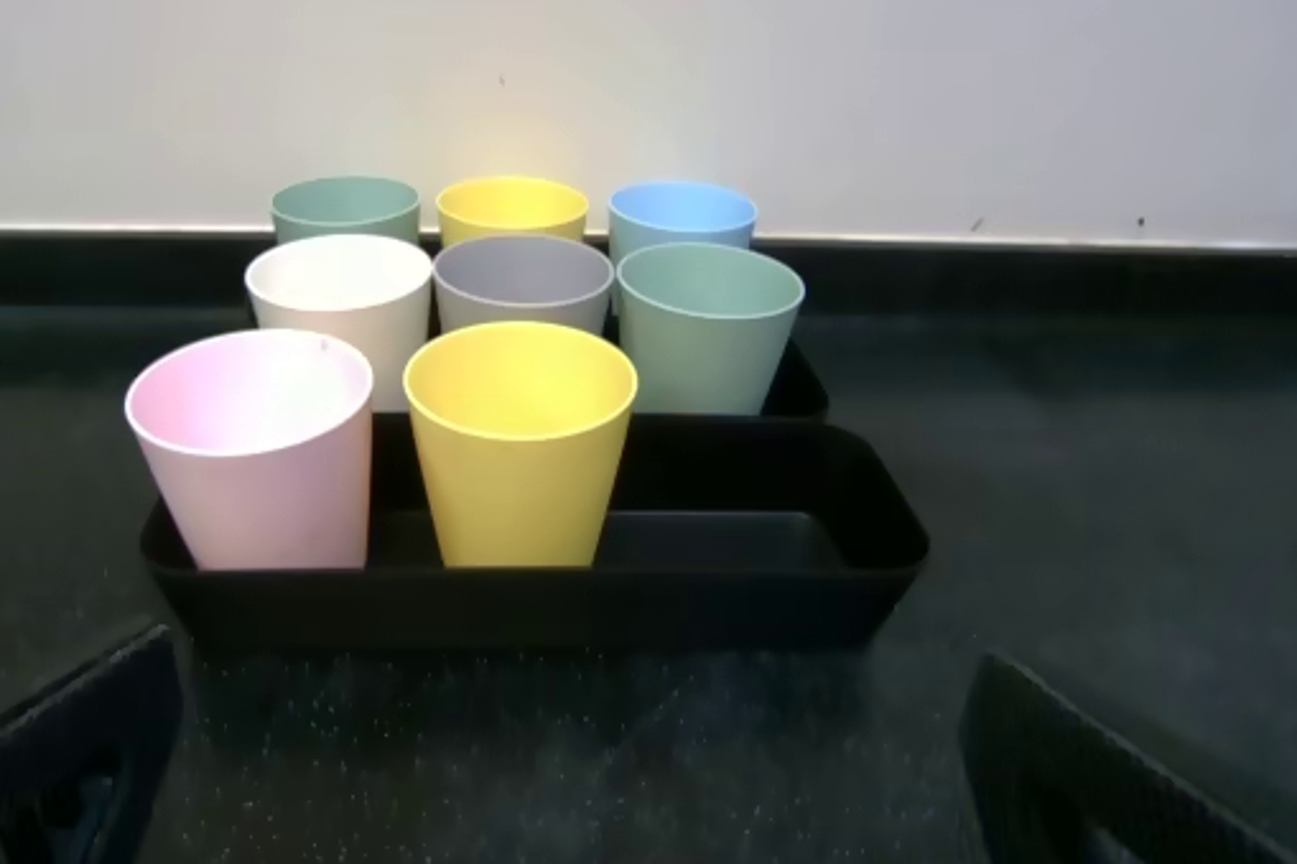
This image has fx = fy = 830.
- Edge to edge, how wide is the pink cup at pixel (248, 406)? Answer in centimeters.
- 6.7 cm
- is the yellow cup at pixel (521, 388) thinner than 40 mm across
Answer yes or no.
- no
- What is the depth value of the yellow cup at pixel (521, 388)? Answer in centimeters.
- 31.1 cm
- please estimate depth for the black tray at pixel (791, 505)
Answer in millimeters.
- 359 mm
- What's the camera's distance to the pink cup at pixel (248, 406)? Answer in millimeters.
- 296 mm
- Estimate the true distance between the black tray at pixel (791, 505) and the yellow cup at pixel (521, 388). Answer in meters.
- 0.135 m
